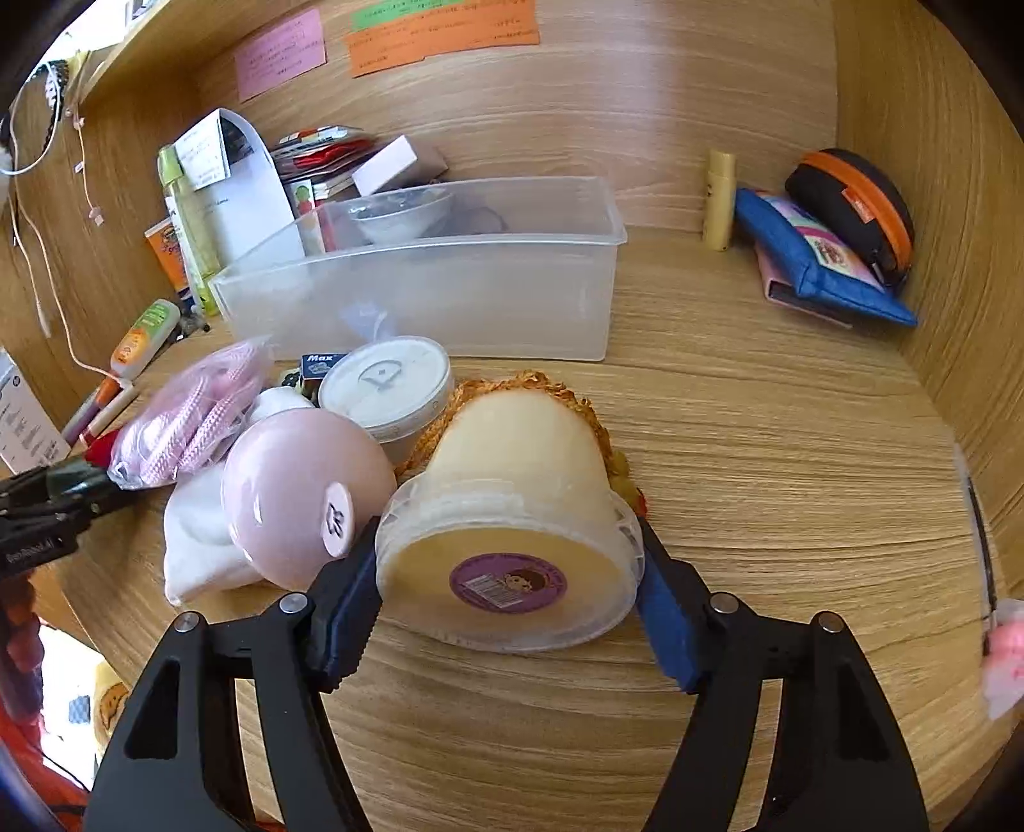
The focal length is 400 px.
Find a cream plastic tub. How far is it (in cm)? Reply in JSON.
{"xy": [512, 532], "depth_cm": 7.3}
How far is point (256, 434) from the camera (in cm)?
10.5
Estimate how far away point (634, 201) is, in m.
0.351
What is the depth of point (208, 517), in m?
0.121
